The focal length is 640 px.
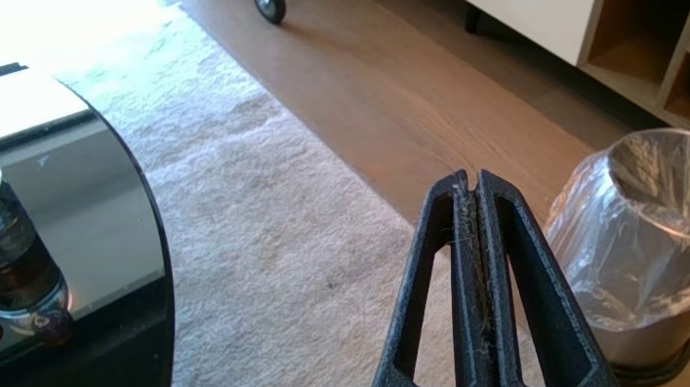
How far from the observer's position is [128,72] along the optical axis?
4.665 ft

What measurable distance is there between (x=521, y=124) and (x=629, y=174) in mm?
564

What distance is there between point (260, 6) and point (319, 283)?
0.86 m

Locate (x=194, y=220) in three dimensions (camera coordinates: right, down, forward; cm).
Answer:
(-24.9, 4.9, 110.2)

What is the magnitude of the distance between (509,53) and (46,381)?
4.232 feet

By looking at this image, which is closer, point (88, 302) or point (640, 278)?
point (88, 302)

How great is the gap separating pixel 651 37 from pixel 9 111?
3.765 ft

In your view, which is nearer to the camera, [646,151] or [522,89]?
[646,151]

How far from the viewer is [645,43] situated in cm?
123.5

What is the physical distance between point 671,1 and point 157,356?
121.7 cm

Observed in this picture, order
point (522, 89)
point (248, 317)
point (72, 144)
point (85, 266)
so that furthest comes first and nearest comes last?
point (522, 89)
point (248, 317)
point (72, 144)
point (85, 266)

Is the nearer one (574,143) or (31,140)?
(31,140)

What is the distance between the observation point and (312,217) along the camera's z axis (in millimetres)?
1099

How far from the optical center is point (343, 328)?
937 mm

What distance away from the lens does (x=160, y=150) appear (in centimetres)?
123.4

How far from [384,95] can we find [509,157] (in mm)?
308

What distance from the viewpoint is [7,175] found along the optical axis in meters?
0.53

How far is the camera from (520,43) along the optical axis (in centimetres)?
151.0

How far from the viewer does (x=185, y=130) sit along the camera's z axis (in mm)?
1276

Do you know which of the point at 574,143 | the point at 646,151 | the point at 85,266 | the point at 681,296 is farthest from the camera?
the point at 574,143

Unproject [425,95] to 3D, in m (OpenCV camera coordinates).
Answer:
(0.169, -0.205, 1.358)

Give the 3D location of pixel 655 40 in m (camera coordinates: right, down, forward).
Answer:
(0.621, -0.308, 1.240)

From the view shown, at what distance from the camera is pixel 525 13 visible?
130.6 cm
